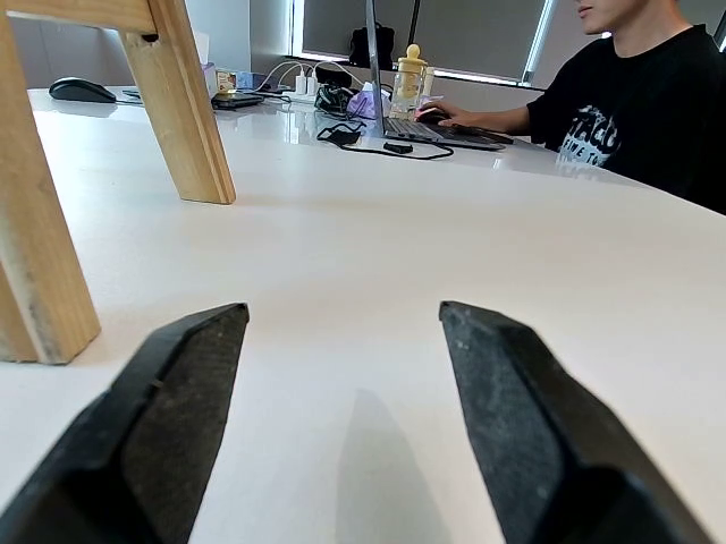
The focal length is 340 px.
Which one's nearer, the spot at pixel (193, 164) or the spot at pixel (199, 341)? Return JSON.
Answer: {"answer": "spot at pixel (199, 341)"}
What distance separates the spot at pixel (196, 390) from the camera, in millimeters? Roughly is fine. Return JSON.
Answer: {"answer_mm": 72}
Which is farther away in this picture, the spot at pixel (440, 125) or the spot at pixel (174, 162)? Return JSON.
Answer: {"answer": "spot at pixel (440, 125)"}
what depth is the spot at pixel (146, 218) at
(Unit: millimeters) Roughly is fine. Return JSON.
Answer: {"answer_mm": 221}
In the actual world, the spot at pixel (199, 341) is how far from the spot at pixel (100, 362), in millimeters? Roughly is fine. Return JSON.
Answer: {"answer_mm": 76}
